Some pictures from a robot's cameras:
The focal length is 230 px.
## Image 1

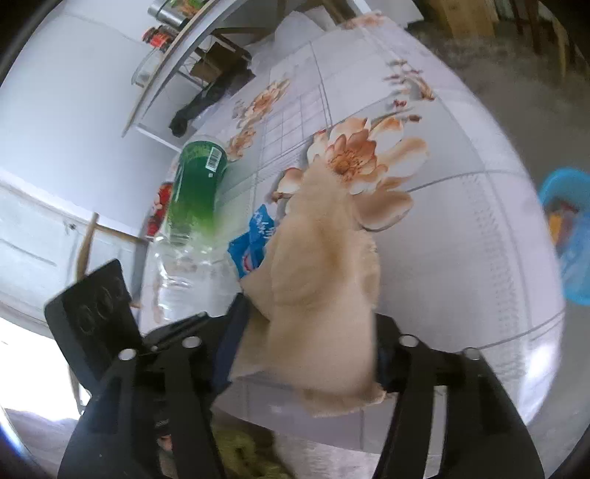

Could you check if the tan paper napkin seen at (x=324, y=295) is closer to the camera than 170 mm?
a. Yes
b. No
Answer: a
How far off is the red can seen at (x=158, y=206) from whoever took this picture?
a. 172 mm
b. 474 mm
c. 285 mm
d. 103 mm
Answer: c
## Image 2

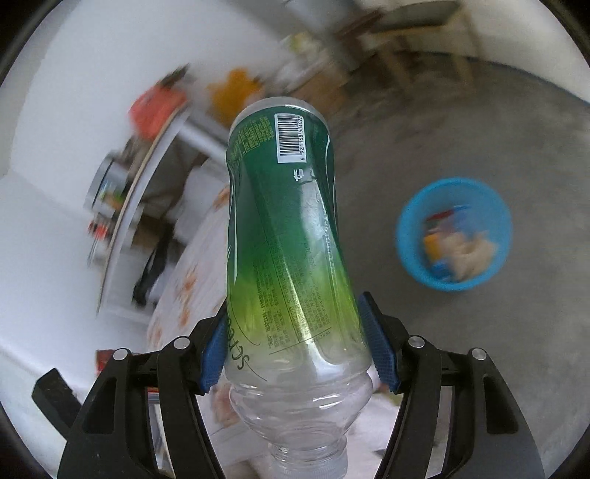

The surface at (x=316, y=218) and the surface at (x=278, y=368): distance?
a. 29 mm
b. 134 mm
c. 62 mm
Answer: c
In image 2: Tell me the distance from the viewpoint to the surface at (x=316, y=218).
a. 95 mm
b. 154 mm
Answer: a
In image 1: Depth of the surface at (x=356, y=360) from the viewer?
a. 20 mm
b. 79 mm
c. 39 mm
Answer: b
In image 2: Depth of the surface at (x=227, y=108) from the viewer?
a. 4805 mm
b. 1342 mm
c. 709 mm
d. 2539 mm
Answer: b
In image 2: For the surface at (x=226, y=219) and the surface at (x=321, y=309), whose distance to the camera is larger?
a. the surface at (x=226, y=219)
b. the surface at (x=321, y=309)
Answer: a
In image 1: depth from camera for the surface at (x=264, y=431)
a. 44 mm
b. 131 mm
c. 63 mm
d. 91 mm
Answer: b
